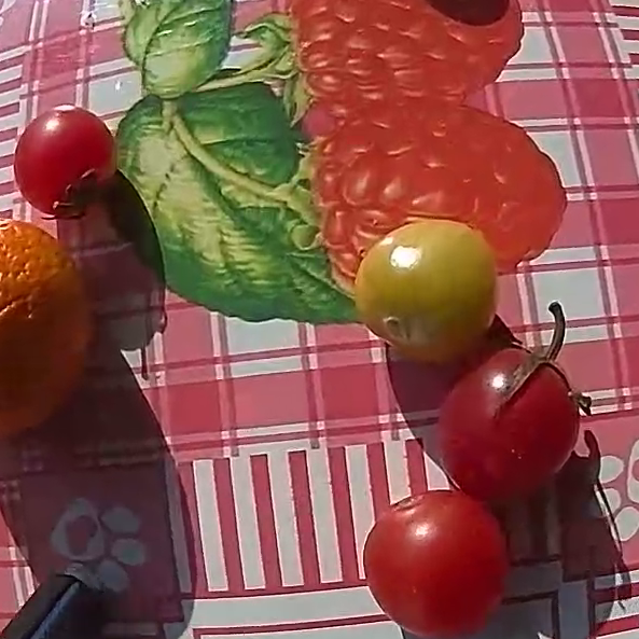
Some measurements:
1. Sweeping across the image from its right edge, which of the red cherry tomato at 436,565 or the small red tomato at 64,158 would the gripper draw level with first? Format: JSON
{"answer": "the red cherry tomato"}
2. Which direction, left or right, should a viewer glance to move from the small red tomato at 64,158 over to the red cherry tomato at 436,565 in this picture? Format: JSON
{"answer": "right"}
